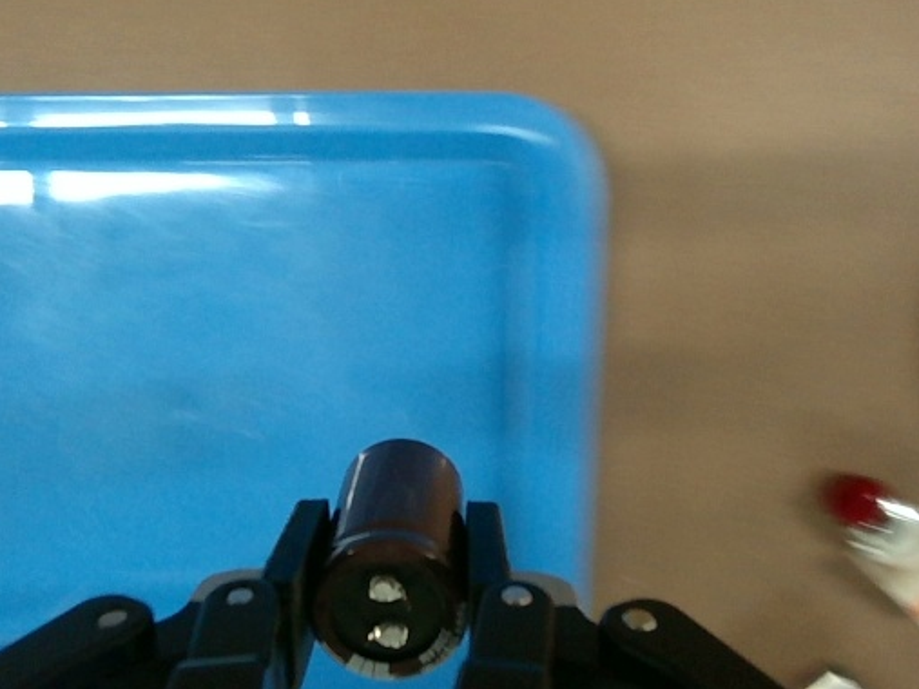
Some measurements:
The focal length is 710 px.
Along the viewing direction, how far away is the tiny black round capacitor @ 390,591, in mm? 125
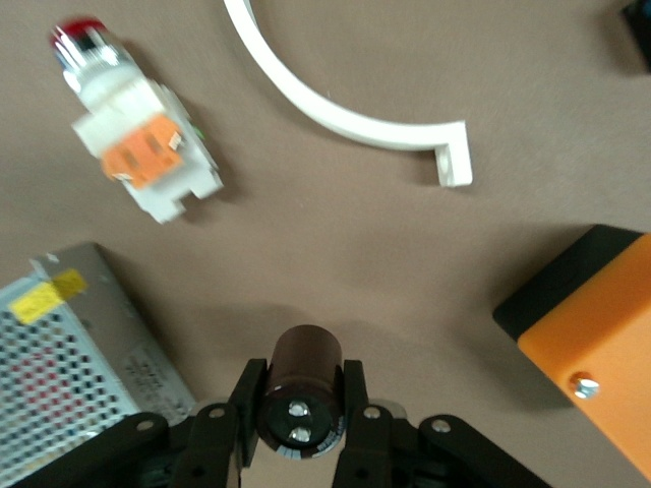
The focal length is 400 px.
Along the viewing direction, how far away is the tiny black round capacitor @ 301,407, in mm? 127
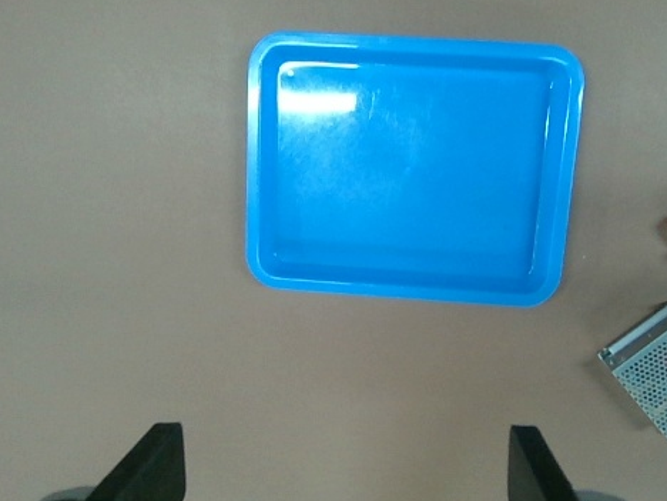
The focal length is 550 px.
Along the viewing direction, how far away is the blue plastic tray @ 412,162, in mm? 589
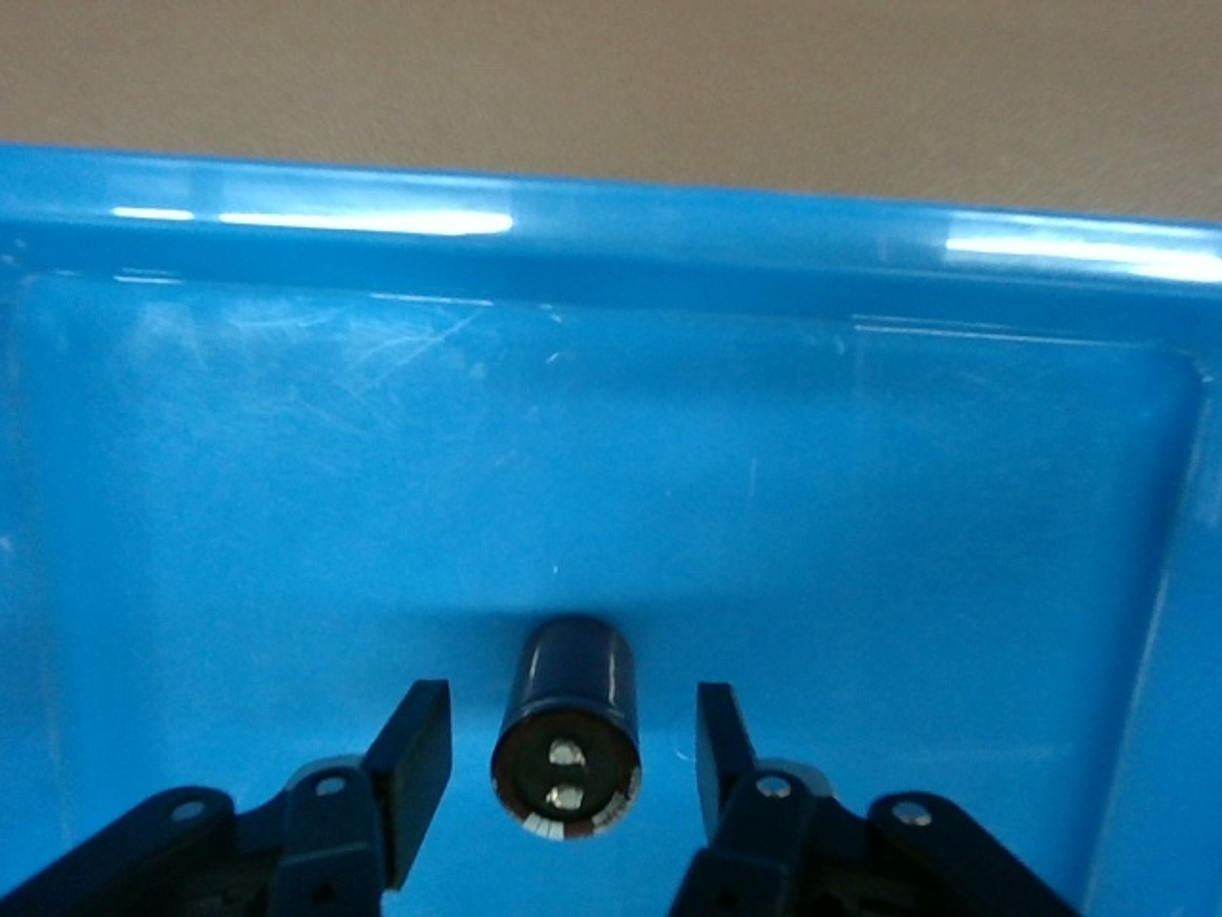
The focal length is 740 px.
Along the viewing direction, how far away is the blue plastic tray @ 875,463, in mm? 181
